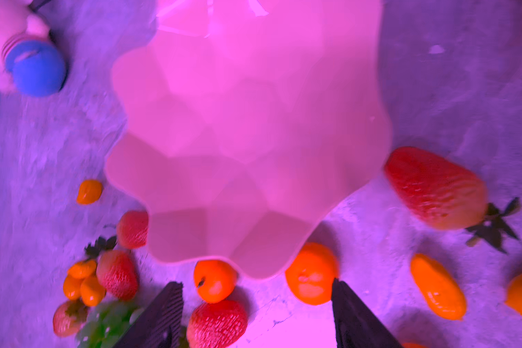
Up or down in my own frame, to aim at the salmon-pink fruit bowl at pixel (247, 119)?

up

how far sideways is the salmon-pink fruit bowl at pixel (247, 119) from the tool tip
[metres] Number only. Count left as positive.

+0.004

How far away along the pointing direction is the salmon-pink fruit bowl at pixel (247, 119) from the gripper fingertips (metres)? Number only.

0.167

